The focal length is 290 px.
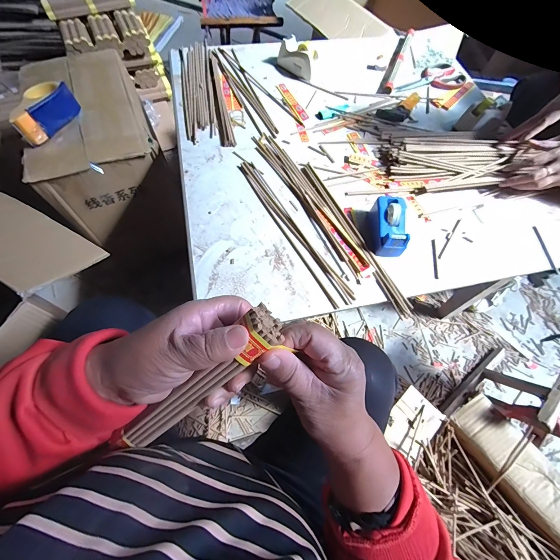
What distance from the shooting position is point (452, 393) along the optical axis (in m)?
0.827

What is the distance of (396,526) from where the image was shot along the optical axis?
0.694 ft

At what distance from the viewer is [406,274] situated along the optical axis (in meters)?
0.506

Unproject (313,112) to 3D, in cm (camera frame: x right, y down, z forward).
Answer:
(7.9, -39.5, 67.6)

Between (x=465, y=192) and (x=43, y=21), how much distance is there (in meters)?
1.797

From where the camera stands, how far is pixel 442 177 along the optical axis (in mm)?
592

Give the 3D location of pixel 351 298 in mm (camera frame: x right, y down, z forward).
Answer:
(118, 30, 475)

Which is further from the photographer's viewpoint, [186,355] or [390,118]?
[390,118]

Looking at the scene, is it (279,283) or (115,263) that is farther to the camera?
(115,263)

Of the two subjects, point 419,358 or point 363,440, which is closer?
point 363,440

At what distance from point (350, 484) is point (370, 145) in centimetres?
63.5

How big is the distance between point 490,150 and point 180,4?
2.159 meters

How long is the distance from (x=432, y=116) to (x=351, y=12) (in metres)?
0.530

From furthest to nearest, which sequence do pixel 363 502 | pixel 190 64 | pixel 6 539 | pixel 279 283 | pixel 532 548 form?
pixel 190 64 > pixel 532 548 > pixel 279 283 > pixel 363 502 > pixel 6 539

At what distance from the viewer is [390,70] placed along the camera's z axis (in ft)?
2.476

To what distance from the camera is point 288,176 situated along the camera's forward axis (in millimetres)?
585

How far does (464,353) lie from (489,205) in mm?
513

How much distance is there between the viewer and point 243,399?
792 millimetres

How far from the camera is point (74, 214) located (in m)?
0.706

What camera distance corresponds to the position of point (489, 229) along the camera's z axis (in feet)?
1.823

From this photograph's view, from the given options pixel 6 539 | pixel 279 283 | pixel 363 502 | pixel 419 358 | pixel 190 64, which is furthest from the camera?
pixel 419 358

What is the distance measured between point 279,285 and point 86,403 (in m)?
0.320

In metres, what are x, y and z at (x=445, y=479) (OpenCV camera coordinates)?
(0.348, 0.419, 0.601)
